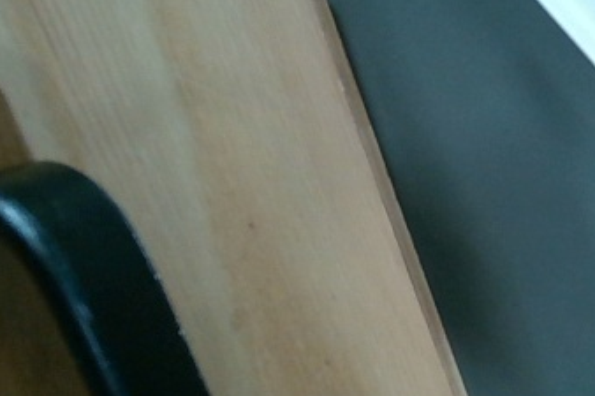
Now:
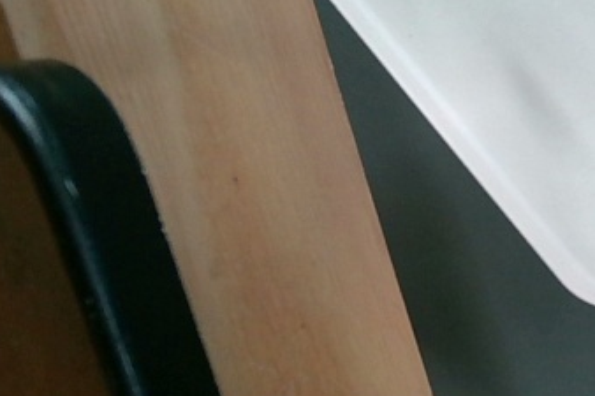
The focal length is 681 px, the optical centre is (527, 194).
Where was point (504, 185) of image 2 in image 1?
out of view
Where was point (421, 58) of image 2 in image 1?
out of view
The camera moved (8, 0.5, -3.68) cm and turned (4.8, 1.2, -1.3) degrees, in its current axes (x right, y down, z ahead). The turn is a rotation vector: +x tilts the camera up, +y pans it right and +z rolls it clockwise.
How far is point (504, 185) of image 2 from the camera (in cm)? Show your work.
Same point in image 1: out of view, so can't triangulate
Depth: about 35.9 cm
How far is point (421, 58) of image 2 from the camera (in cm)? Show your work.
Same point in image 1: out of view, so can't triangulate
Depth: about 36.3 cm
